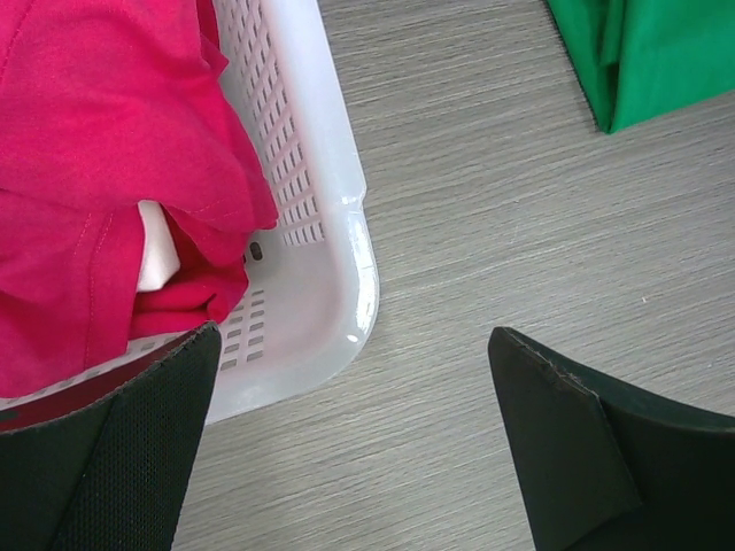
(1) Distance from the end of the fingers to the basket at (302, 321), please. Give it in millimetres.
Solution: 39 mm
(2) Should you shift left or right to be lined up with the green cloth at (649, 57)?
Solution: right
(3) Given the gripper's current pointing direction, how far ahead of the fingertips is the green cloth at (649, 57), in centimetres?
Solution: 18.2 cm
